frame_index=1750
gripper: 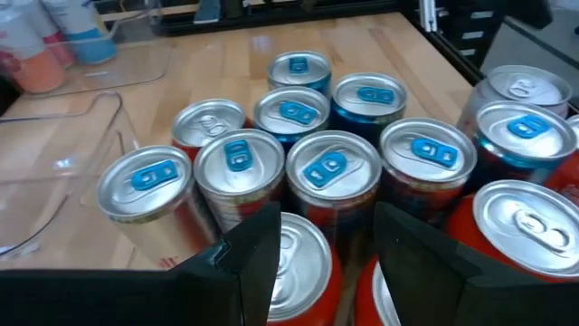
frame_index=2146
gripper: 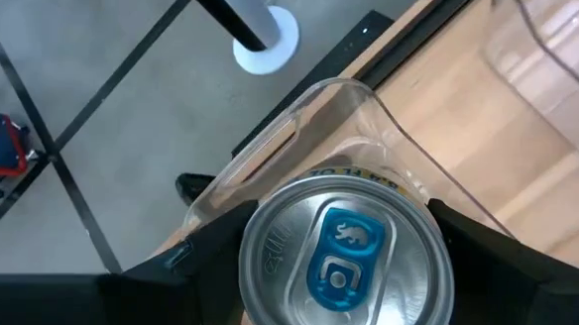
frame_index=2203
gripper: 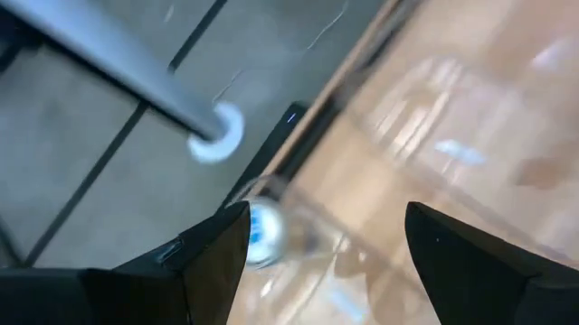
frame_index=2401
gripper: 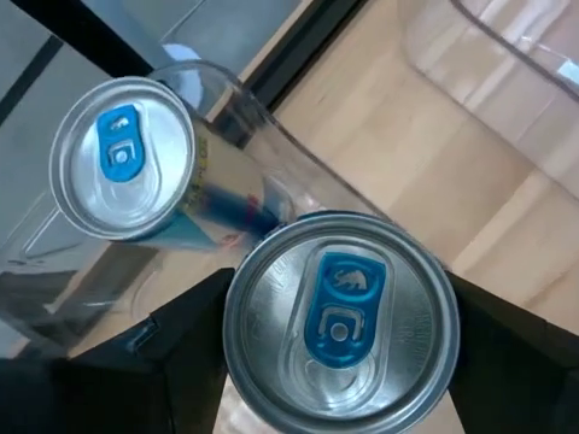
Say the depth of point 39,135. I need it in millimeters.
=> 1316
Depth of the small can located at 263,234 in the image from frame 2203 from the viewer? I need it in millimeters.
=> 341
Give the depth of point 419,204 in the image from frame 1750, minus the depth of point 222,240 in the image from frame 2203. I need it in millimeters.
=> 90
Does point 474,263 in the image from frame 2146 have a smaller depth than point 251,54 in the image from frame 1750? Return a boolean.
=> true
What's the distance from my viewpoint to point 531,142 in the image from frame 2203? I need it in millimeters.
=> 299
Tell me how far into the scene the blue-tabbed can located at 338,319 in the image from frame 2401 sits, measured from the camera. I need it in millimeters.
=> 83
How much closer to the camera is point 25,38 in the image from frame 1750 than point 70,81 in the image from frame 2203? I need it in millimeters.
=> 1349
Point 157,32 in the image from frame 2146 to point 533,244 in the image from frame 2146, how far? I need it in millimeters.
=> 1643
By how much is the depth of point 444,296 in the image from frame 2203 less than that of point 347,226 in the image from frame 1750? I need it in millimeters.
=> 84
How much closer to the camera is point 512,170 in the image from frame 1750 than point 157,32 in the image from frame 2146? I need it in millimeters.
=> 1343
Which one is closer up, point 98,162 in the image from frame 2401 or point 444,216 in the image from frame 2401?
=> point 98,162 in the image from frame 2401
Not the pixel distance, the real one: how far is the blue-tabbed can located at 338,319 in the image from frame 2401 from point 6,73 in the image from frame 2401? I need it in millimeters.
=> 1760
